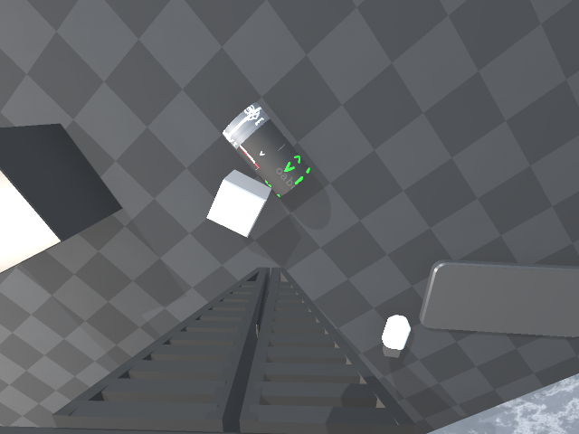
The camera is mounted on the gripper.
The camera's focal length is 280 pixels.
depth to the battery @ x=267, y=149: 18.9 cm
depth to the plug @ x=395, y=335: 26.2 cm
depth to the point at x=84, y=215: 20.9 cm
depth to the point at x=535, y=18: 18.0 cm
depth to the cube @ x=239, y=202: 20.3 cm
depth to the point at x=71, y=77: 21.0 cm
